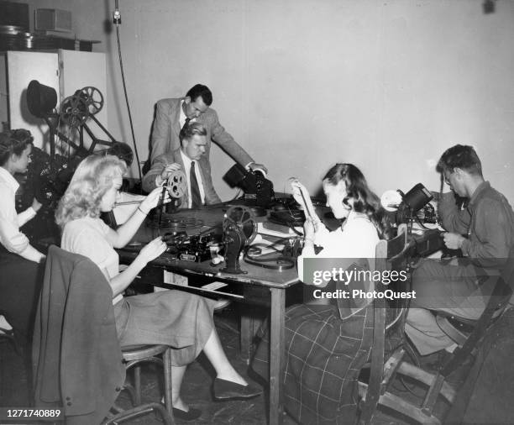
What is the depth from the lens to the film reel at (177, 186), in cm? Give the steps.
Opposite edges: (177, 170), (177, 198)
Actual span across the view ≈ 15.6 cm
Apparent span = 198 − 170 = 28 px
Focal length ≈ 540 px
Distance = focal length × actual span / apparent span = 540 × 15.6 / 28 = 300.9 cm
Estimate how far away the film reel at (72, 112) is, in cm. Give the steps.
Opposite edges: (75, 94), (75, 127)
Actual span across the view ≈ 30.3 cm
Apparent span = 127 − 94 = 33 px
Distance = focal length × actual span / apparent span = 540 × 30.3 / 33 = 495.8 cm
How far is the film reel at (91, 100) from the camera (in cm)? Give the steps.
Opposite edges: (87, 86), (99, 113)
Actual span across the view ≈ 28.9 cm
Apparent span = √((99 − 87)² + (113 − 86)²) = 30 px
Distance = focal length × actual span / apparent span = 540 × 28.9 / 30 = 520.2 cm
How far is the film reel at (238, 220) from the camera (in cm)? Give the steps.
Opposite edges: (244, 206), (244, 244)
Actual span across the view ≈ 18.0 cm
Apparent span = 244 − 206 = 38 px
Distance = focal length × actual span / apparent span = 540 × 18.0 / 38 = 255.8 cm
